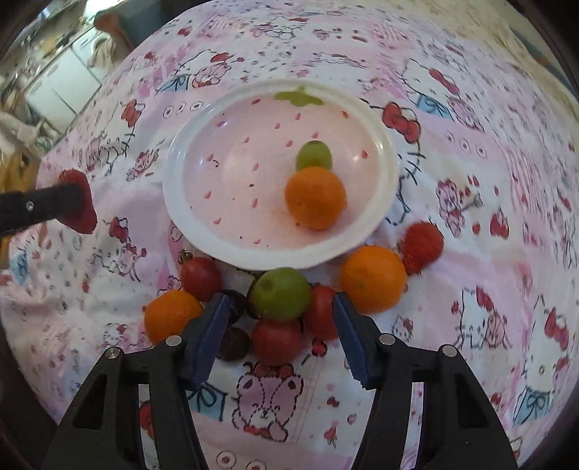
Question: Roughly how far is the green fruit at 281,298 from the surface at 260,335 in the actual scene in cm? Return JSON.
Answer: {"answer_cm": 2.9}

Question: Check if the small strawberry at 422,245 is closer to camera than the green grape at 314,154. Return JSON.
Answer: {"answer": true}

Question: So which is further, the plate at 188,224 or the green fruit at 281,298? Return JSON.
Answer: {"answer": "plate"}

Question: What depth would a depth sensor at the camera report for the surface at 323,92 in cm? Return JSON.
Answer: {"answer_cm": 18.8}

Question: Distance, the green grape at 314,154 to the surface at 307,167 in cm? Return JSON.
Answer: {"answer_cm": 1.7}

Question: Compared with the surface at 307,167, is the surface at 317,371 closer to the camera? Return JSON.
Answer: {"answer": true}

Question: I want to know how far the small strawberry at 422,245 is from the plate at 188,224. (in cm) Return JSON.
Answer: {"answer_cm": 16.5}

